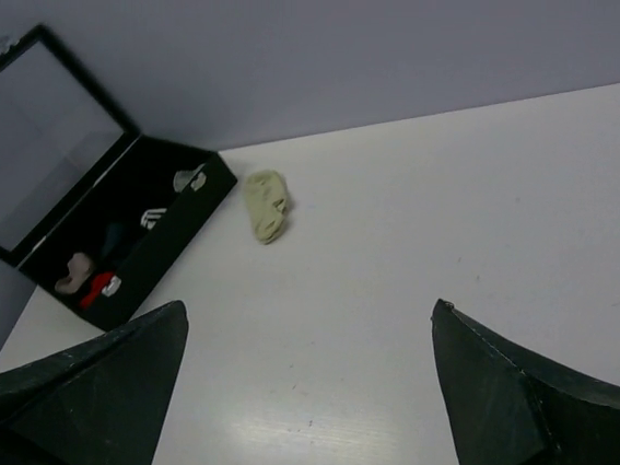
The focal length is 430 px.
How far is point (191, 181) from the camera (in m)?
0.72
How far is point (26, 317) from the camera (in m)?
0.81
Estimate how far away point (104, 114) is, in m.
0.85
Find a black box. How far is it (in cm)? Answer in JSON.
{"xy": [65, 177], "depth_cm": 84.9}
